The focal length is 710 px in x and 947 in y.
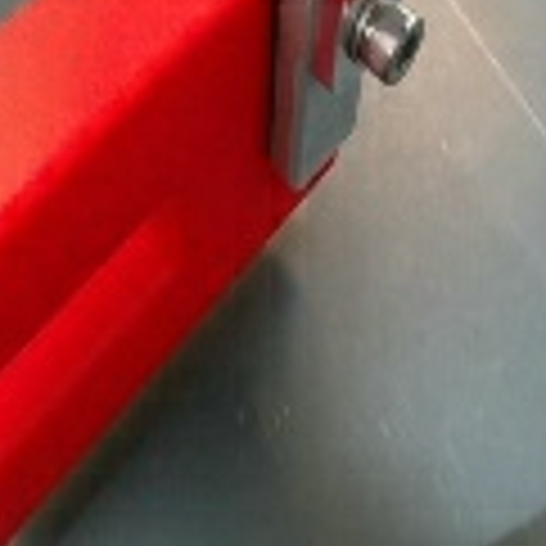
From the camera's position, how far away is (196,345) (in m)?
0.17

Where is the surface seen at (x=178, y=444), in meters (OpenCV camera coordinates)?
(-0.022, 0.029, 0.162)

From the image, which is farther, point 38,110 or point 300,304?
point 300,304

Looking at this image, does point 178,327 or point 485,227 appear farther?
point 485,227

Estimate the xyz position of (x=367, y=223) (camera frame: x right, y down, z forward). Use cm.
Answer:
(2.5, -1.0, 18.9)

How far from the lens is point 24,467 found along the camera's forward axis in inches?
5.24

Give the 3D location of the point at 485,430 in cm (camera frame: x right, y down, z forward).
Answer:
(4.8, 2.7, 16.7)

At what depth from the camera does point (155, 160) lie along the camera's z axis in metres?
0.12

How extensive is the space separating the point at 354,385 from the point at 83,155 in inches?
3.46

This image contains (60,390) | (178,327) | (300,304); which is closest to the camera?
(60,390)

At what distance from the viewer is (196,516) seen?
0.16 meters

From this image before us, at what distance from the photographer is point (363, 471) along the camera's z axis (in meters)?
0.16

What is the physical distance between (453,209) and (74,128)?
0.12 metres

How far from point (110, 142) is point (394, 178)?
0.347ft

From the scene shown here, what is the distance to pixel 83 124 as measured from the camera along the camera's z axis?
0.10 metres

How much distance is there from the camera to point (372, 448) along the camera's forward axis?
16.4 centimetres

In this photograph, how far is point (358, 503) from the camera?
0.521 feet

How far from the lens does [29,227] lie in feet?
0.33

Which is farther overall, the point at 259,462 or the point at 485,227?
the point at 485,227

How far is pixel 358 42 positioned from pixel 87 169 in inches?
2.05

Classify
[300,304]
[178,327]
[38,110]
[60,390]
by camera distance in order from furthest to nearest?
[300,304] > [178,327] > [60,390] > [38,110]

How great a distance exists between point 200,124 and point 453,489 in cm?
8.6
